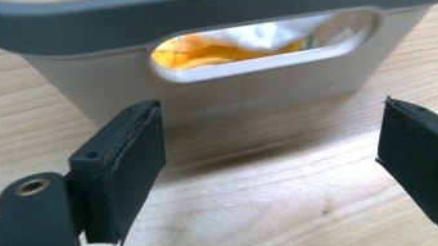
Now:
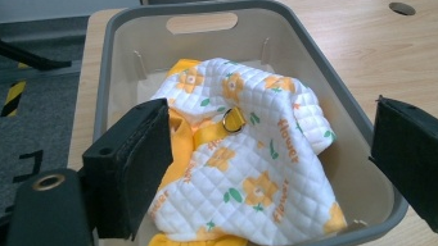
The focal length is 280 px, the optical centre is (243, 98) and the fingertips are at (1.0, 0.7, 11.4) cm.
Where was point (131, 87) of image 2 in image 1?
out of view
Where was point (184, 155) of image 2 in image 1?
out of view
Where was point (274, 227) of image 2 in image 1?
[273, 25]
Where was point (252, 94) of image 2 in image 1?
out of view
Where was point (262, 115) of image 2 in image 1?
out of view
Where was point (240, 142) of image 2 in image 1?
out of view
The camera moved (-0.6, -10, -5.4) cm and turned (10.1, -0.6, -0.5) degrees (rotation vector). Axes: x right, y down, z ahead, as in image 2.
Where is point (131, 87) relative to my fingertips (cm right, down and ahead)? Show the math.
In image 1: out of view, so can't triangulate
Estimated depth ~ 30.6 cm
Right of the camera = (x - centre x) * depth / focal length = (131 - 243) * 30.6 / 280 = -12.2 cm
Down from the camera = (y - centre y) * depth / focal length = (87 - 98) * 30.6 / 280 = -1.2 cm
From the fingertips = (right, down, depth) - fingertips = (-12.2, -1.2, 30.6) - (1.0, 0.7, 11.4) = (-13.2, -1.9, 19.2) cm
Between the fingers? no
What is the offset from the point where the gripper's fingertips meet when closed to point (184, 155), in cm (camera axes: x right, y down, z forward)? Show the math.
In image 1: out of view, so can't triangulate
Estimated depth ~ 24.7 cm
Right of the camera = (x - centre x) * depth / focal length = (184 - 243) * 24.7 / 280 = -5.2 cm
Down from the camera = (y - centre y) * depth / focal length = (155 - 98) * 24.7 / 280 = 5.0 cm
From the fingertips = (right, down, depth) - fingertips = (-5.2, 5.0, 24.7) - (1.0, 0.7, 11.4) = (-6.2, 4.3, 13.3) cm
Between the fingers? no
